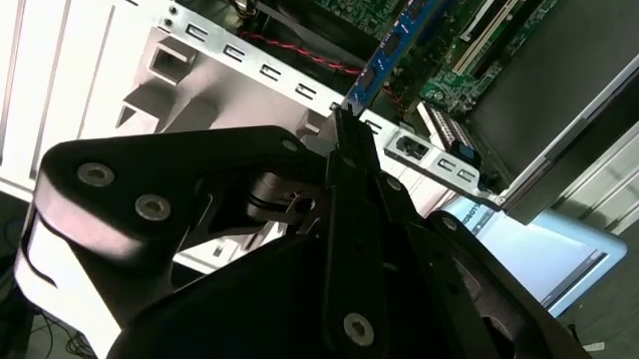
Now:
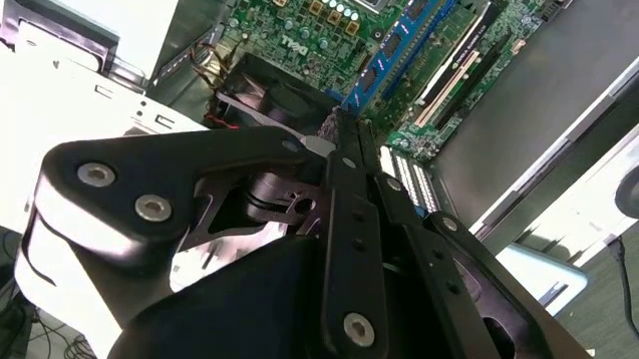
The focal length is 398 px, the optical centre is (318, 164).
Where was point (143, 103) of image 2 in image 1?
[173, 10]
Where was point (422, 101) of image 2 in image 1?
[468, 36]
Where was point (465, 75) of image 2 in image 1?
[509, 16]
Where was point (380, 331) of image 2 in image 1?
on the gripper
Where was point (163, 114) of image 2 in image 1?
[194, 24]
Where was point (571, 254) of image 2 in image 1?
[609, 221]
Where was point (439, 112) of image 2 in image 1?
[478, 60]
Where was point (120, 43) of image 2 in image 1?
out of view
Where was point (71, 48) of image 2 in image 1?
out of view
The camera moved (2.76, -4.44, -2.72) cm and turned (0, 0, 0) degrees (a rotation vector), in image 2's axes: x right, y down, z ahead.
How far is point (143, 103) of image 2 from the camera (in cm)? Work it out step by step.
Same point in image 1: (173, 10)
Lens distortion: small
With the camera's turn undone = (173, 10) rotated by (0, 0, 0) degrees = (173, 10)
Shift in y = 10 - 103 = -93 px
Pixels from centre = 10 - 164 = -154 px
Depth = (focal length * move down - pixels from centre * move ahead) / shift = (398 * (-4.44) - (-154) * (-2.72)) / (-93) = (-1767.12 - 418.88) / (-93) = -2186 / (-93) = 23.5 cm
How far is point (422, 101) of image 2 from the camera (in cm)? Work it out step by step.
Same point in image 1: (468, 36)
Lens distortion: small
With the camera's turn undone = (468, 36) rotated by (0, 0, 0) degrees = (468, 36)
Shift in y = 36 - 101 = -65 px
Pixels from centre = 36 - 164 = -128 px
Depth = (focal length * move down - pixels from centre * move ahead) / shift = (398 * (-4.44) - (-128) * (-2.72)) / (-65) = (-1767.12 - 348.16) / (-65) = -2115.28 / (-65) = 32.5 cm
